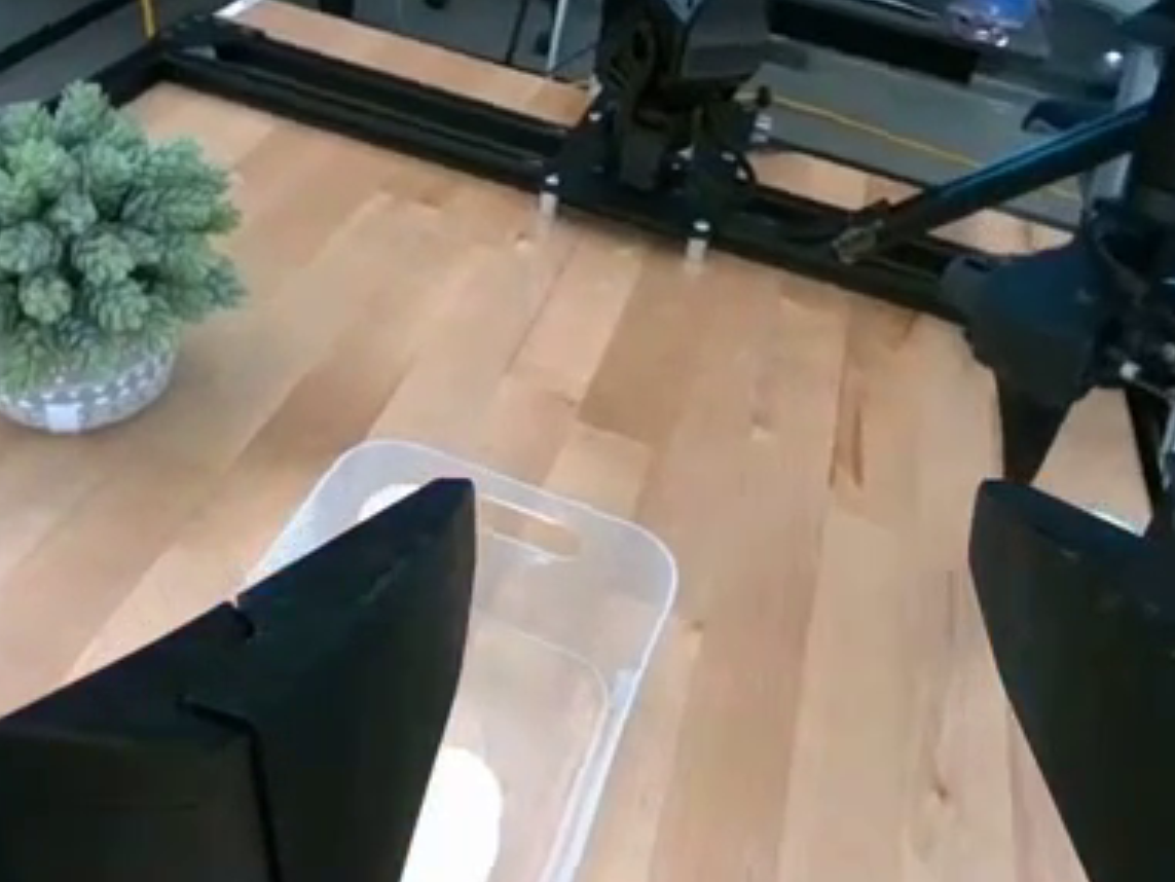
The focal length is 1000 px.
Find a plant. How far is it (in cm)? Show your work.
Location: (41, 248)
Edges: (19, 105), (84, 378)
Span in the image = sqrt((84 - 19)^2 + (378 - 105)^2) = 281 px
Actual span: about 12.3 cm
Depth = focal length * actual span / span in the image = 1000 * 12.3 / 281 = 43.8 cm
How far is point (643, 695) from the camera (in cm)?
42.6
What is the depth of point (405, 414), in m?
0.53
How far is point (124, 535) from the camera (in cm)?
44.2
